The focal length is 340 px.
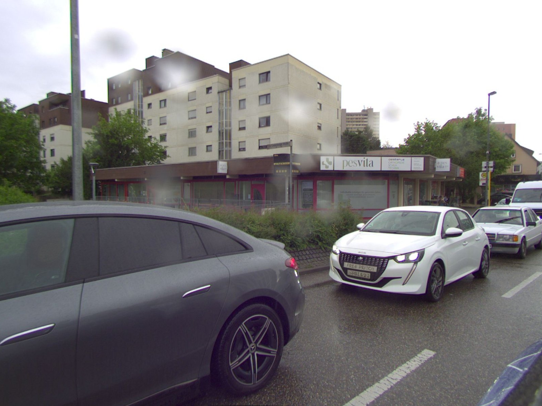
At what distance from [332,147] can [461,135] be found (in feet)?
53.4

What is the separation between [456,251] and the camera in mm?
5843

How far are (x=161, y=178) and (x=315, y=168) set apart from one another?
1628 cm

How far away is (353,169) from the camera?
824 inches

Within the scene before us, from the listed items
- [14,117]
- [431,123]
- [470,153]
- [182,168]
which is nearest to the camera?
[182,168]

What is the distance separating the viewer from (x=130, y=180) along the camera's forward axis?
113 ft

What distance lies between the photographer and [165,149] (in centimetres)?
4719

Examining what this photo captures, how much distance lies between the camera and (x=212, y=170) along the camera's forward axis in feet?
82.7

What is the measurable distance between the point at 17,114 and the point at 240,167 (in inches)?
1154

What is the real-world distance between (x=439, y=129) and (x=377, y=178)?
25.9m

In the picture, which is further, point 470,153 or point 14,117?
point 470,153

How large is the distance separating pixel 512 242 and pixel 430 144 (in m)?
37.6

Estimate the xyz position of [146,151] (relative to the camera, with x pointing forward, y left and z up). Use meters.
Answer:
(40.87, 15.58, 6.25)

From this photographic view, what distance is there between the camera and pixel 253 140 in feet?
143

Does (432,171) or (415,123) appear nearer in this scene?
(432,171)

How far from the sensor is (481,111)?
47.8 meters

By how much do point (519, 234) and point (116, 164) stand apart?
124ft

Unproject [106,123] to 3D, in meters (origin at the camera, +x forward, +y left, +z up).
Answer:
(37.00, 18.66, 8.75)

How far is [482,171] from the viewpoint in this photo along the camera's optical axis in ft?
105

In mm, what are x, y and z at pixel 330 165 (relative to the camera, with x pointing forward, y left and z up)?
(20495, -3523, 2169)

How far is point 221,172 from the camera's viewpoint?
2475 cm

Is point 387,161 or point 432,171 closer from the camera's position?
point 387,161

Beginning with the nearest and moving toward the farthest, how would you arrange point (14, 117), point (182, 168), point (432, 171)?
point (432, 171), point (182, 168), point (14, 117)
